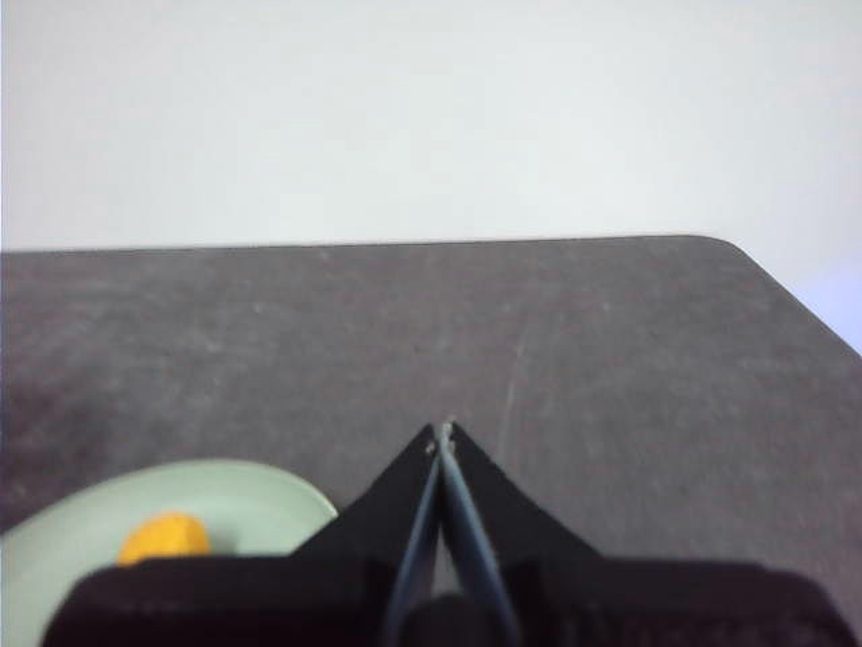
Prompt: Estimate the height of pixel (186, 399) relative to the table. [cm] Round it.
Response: 0 cm.

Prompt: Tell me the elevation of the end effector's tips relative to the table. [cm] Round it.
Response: 18 cm.

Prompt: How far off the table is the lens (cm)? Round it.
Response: 27 cm.

